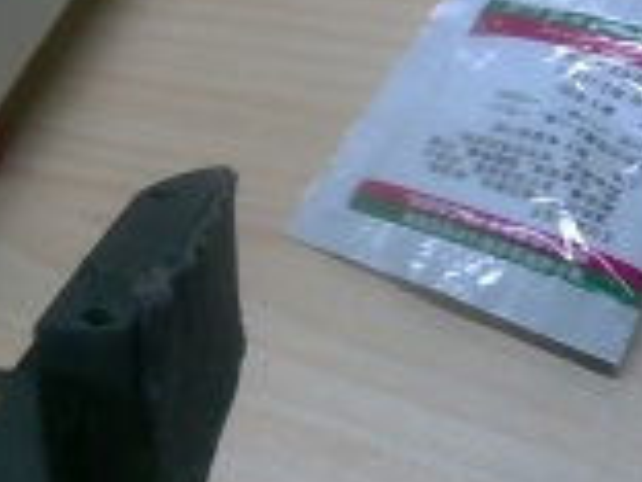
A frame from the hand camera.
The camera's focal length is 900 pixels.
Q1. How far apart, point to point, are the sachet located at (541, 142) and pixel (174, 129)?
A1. My estimate is 0.082 m.

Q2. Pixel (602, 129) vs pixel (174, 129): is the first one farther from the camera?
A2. no

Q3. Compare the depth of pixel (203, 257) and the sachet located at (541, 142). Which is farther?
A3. It's the sachet located at (541, 142).

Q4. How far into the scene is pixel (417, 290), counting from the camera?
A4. 0.166 m from the camera.

